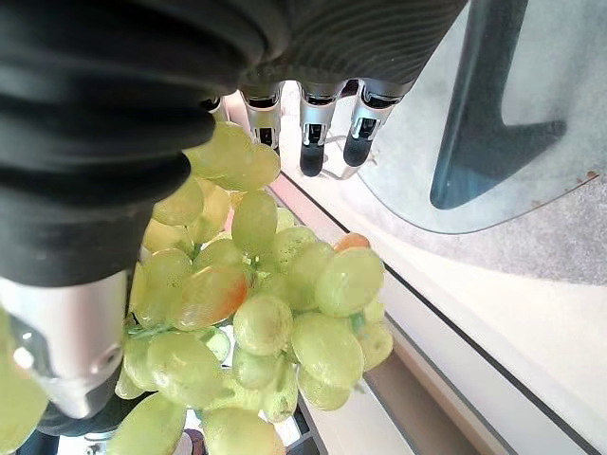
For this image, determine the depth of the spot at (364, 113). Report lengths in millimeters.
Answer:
136 millimeters
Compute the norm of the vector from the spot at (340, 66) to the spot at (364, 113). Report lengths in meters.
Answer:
0.056 meters
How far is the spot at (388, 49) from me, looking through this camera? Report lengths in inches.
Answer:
3.1 inches
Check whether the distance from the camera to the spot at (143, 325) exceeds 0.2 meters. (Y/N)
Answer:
N
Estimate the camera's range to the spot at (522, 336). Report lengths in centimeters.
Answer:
105.2 centimeters
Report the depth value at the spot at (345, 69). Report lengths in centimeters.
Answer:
8.6 centimeters
